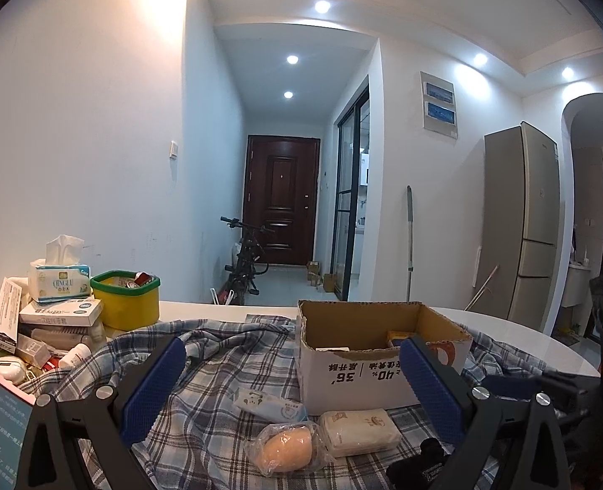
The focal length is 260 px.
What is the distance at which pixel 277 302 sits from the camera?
103.93 inches

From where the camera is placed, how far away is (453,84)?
5.001 feet

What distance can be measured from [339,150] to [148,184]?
2.657m

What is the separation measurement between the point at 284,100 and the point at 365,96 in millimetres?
1397

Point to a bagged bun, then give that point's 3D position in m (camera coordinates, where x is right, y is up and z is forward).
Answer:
[287, 443], at (-0.010, -0.163, 0.167)

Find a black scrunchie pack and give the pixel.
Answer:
[420, 466]

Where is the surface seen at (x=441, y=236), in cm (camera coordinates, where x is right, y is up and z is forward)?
(101.3, 7.6, 167.0)

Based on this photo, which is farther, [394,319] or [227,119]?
[227,119]

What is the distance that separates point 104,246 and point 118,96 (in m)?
0.545

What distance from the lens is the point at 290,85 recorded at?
8.700ft

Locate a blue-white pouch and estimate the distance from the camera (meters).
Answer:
[268,403], 0.218 meters

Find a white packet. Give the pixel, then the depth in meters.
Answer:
[359,425], 0.200 meters

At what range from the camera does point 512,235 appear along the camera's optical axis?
1.355 meters

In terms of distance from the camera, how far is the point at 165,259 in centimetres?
123.6

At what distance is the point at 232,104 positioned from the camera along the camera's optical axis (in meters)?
2.518

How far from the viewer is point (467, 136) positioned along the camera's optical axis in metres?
1.591

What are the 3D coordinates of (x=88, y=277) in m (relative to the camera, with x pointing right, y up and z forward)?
(-0.413, -0.056, 0.371)

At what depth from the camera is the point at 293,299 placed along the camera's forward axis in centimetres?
281.0

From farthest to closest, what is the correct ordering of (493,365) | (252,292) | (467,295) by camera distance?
(252,292)
(467,295)
(493,365)

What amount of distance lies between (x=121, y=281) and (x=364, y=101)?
8.424 feet

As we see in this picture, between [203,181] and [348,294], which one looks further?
[348,294]

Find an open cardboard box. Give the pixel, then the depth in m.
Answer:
[352, 377], 0.242 m

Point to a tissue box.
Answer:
(59,277)
